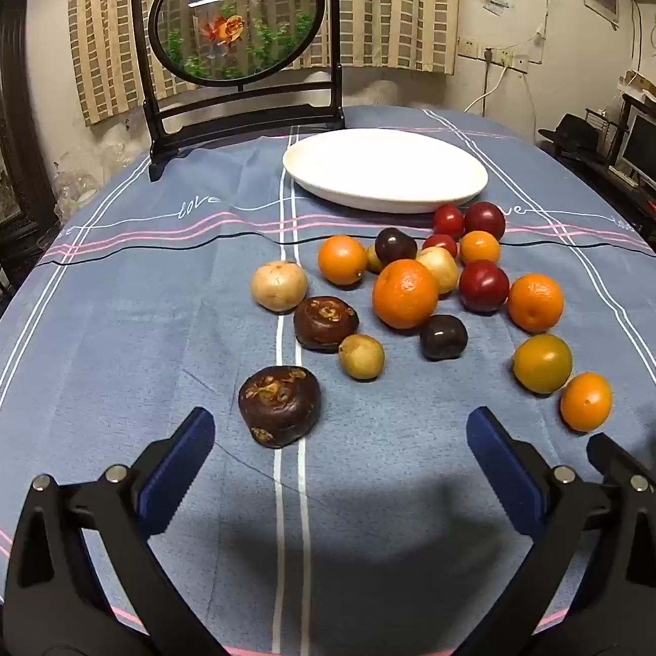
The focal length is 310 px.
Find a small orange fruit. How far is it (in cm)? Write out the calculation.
Position in the image: (340, 256)
Edge pixels: (319, 249), (364, 271)
Size in the image = √((364 − 319)² + (271 − 249)²) = 50 px
True size ≈ 3.7 cm
Depth = focal length × true size ÷ size in the image = 310 × 3.7 ÷ 50 = 22.9 cm
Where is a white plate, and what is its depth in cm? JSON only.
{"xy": [396, 171], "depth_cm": 37.0}
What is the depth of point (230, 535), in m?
0.12
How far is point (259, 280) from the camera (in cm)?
21.5
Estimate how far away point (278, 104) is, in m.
0.95
